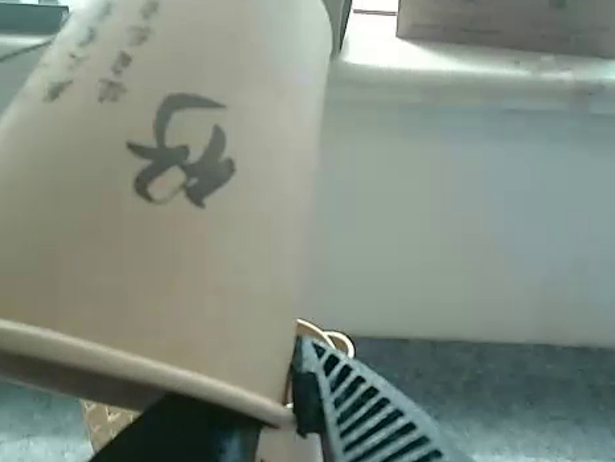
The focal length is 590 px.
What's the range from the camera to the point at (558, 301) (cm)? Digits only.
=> 55.3
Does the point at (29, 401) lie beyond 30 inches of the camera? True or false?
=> false
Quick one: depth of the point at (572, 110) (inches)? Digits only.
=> 17.3
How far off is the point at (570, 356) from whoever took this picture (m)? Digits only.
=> 0.557
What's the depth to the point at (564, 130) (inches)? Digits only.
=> 18.5
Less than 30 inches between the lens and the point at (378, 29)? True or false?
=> true
